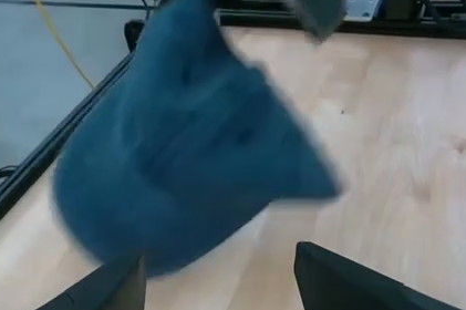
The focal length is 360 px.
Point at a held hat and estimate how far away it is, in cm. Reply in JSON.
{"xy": [192, 155], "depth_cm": 23.1}
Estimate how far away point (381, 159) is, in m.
0.39
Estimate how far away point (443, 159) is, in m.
0.38
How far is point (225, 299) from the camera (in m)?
0.33
